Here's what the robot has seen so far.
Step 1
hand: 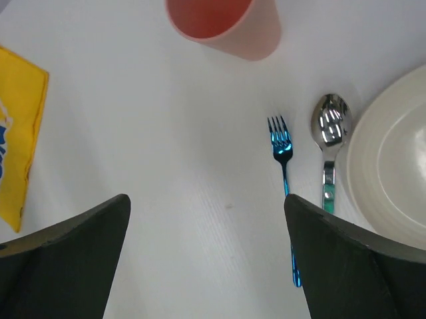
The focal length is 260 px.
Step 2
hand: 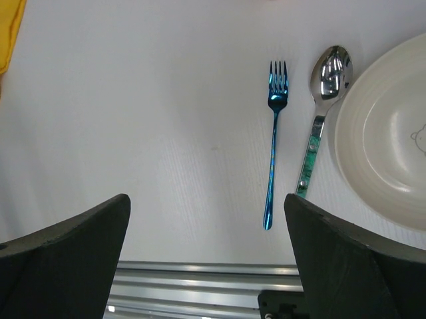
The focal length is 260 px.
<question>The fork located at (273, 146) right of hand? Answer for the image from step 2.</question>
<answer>Yes</answer>
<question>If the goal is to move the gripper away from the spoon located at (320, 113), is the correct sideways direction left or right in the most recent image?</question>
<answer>Left</answer>
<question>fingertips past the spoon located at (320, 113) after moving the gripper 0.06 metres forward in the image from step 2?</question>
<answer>No</answer>
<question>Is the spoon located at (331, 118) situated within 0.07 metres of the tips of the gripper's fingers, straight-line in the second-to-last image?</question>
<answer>No</answer>
